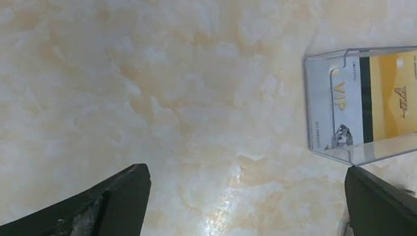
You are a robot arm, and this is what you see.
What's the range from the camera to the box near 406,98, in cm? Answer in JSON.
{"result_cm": 34.7}

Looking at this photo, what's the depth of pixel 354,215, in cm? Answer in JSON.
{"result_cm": 13.0}

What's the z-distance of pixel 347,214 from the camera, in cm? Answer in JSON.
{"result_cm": 34.8}

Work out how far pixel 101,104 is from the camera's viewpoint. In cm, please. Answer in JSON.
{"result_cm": 27.4}

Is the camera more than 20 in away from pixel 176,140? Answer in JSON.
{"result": false}

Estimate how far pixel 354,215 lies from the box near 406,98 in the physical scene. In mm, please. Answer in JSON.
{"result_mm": 272}

